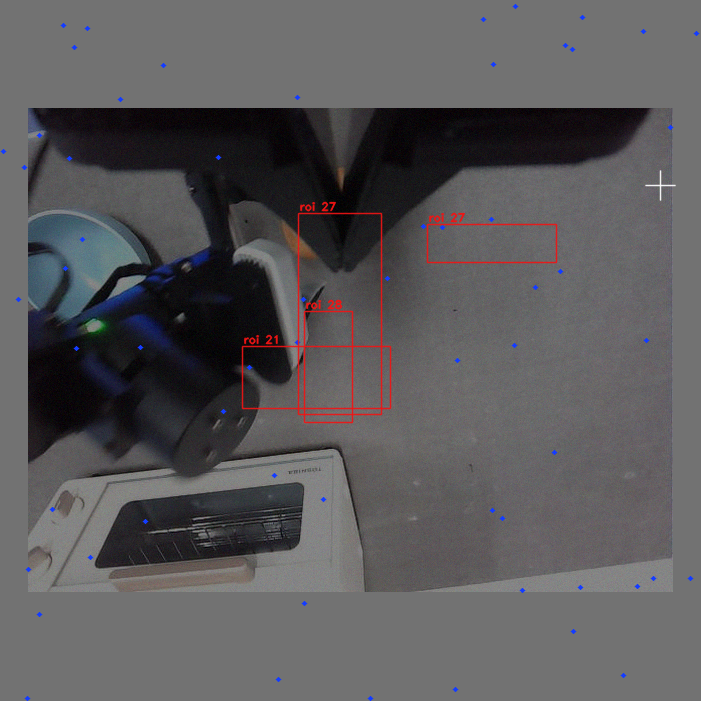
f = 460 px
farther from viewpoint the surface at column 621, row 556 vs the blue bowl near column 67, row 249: surface at column 621, row 556
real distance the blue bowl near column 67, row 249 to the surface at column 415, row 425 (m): 0.423
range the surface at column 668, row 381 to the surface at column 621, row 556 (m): 0.339
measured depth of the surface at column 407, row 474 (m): 0.620
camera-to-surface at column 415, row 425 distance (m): 0.574
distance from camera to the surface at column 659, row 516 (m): 0.665
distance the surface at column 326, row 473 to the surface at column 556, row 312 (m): 0.311
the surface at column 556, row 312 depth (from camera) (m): 0.490
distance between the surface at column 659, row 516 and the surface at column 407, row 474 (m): 0.383
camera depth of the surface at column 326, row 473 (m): 0.535
